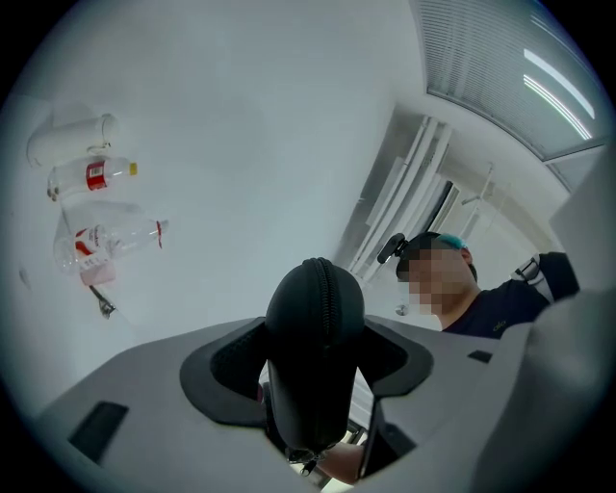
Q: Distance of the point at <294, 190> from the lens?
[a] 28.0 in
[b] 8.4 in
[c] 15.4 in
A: a
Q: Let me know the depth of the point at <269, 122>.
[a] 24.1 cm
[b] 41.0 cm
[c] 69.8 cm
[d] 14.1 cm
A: b
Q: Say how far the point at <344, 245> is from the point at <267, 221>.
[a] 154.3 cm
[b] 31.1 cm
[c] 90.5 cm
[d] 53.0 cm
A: a
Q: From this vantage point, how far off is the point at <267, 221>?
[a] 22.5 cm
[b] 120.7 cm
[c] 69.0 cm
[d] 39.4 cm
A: c
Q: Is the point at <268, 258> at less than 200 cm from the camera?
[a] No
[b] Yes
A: b
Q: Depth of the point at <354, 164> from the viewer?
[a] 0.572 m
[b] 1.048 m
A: b
